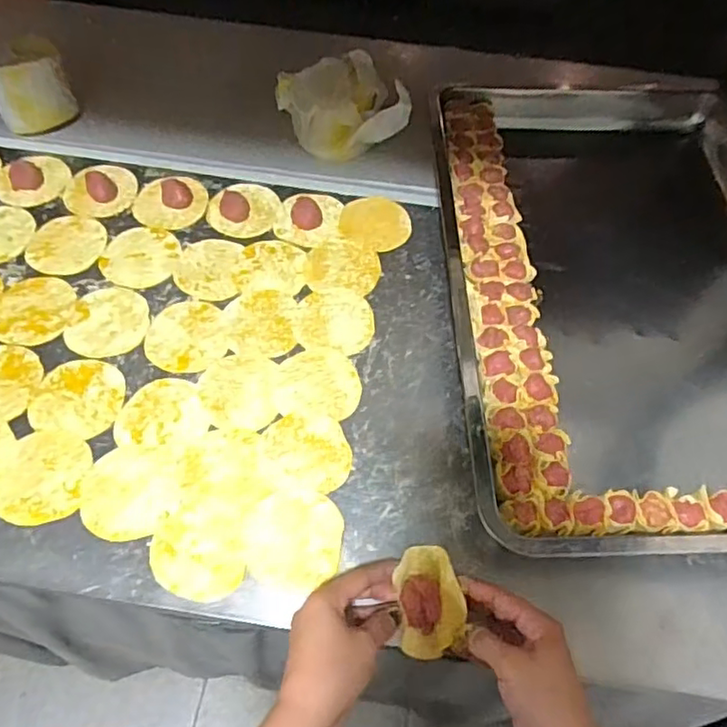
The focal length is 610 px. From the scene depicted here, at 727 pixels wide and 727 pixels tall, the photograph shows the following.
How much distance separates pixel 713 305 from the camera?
26.54 inches

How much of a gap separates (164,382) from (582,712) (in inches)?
17.00

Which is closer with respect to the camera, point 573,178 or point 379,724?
point 573,178

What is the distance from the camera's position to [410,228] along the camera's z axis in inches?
27.29

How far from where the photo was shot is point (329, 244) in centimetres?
67.6

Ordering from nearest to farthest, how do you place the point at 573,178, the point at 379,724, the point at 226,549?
the point at 226,549 → the point at 573,178 → the point at 379,724

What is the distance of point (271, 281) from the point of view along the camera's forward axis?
645 mm

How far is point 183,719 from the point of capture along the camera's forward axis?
44.75 inches

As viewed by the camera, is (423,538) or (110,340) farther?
(110,340)

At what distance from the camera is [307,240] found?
26.81 inches

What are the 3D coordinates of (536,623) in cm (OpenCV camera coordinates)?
(12.2, 18.3, 42.6)

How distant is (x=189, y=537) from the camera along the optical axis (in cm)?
50.1

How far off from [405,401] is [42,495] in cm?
32.7

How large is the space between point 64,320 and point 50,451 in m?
0.143

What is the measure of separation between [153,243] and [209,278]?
8.1 cm

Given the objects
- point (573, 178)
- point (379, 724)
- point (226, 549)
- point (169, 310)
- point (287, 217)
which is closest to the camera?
point (226, 549)

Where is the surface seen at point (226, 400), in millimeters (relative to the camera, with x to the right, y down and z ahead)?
(-129, 34, 570)

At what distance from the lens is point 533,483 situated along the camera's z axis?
506 millimetres

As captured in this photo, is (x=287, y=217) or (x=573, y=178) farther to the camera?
(x=573, y=178)

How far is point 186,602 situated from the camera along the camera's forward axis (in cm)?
48.1

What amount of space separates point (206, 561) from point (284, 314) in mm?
254

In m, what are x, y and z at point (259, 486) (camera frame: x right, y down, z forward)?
(-0.091, 0.106, 0.526)

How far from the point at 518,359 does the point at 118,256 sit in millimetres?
432
